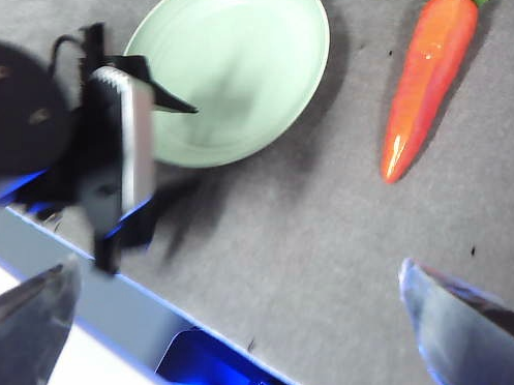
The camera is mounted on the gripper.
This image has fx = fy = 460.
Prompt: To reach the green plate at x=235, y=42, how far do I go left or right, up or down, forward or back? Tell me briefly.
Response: Move the gripper 0.8cm to the left, 3.6cm up and 33.7cm forward.

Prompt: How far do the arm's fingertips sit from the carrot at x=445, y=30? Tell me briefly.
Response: 27.0cm.

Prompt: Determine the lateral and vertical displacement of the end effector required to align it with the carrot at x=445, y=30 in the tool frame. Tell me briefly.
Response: You'd move 13.9cm to the right and 5.3cm up.

